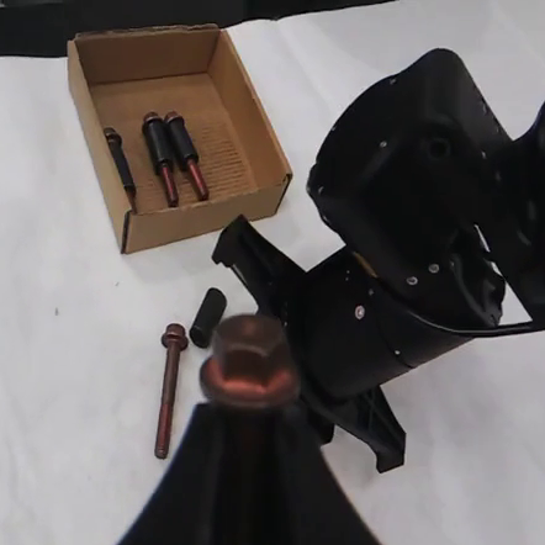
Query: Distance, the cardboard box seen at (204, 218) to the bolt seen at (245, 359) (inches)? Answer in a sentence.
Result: The vector from the cardboard box to the bolt has a length of 12.3in.
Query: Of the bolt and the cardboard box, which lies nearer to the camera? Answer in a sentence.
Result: From the camera's viewpoint, the closer of the bolt and the cardboard box is the bolt.
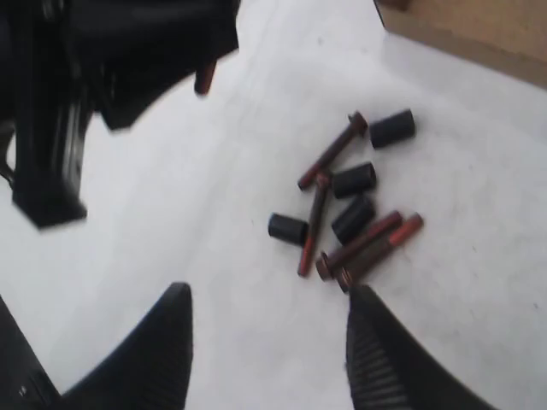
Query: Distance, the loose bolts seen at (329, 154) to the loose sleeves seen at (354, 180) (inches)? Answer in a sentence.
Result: The vector from the loose bolts to the loose sleeves has a length of 1.3in.
